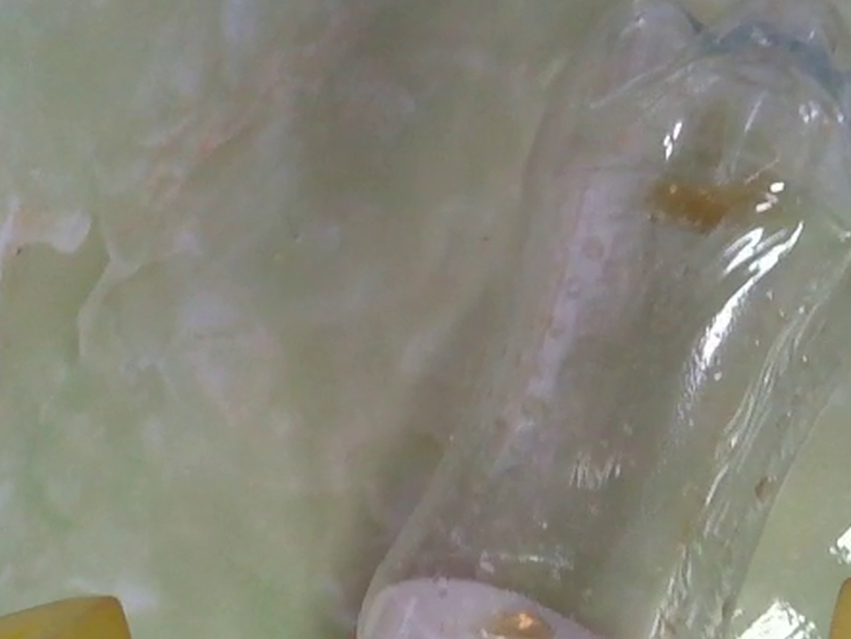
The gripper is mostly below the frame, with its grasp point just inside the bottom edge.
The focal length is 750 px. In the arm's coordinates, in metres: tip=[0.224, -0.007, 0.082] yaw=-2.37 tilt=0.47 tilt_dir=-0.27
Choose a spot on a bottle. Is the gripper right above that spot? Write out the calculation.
Bottle: at (653, 447)
Where the gripper would land: (559, 487)
Gap right in the picture ≈ 0.020 m
Gap up in the picture ≈ 0.009 m
Picture right, in the arm's axes = (cos(yaw), sin(yaw)) = (cos(-2.37), sin(-2.37)) = (-0.717, -0.697)
Picture up, in the arm's axes = (-sin(yaw), cos(yaw)) = (0.697, -0.717)
Move = gap right * picture right + gap up * picture up = 0.020 * (-0.717, -0.697) + 0.009 * (0.697, -0.717) = (-0.008, -0.020) m
New position = tip + move = (0.224, -0.007) + (-0.008, -0.020) = (0.216, -0.027) m
Length of the move = sqrt((-0.008)^2 + (-0.020)^2) = 0.022 m
Lined up (within 0.02 m)? 0.022 >= 0.02, so no
